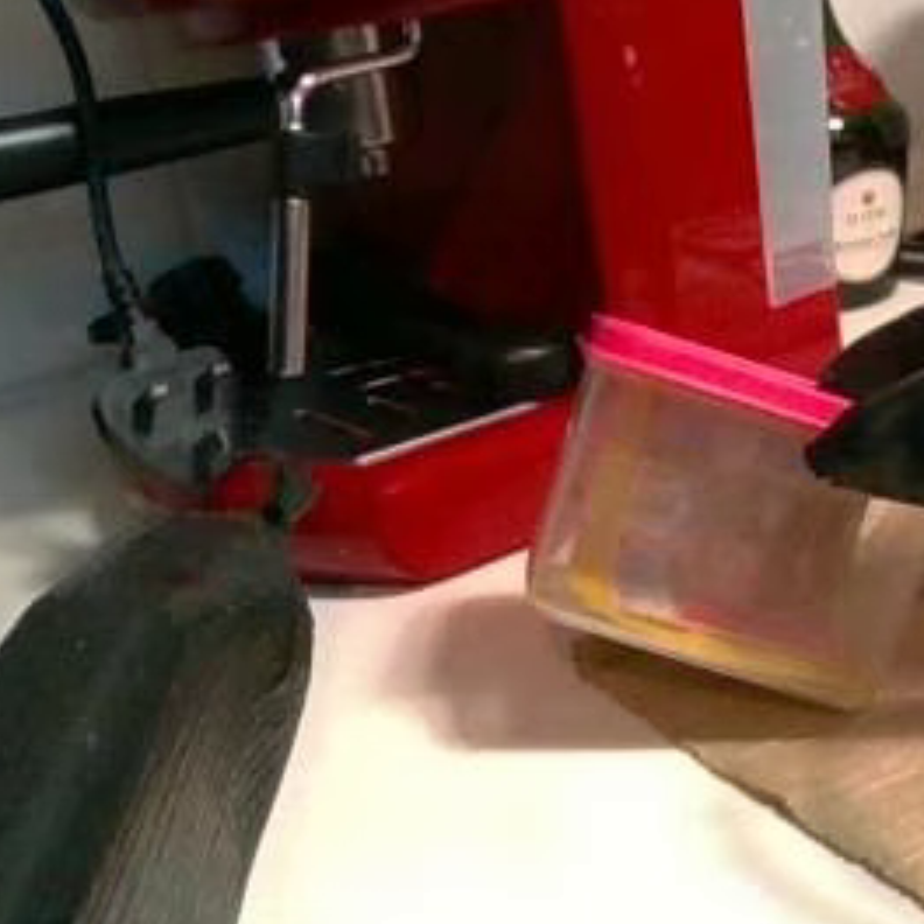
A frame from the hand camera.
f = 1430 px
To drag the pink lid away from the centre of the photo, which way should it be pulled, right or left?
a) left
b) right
b
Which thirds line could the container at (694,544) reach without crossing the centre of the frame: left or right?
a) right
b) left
a
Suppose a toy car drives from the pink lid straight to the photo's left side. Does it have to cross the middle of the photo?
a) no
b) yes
b
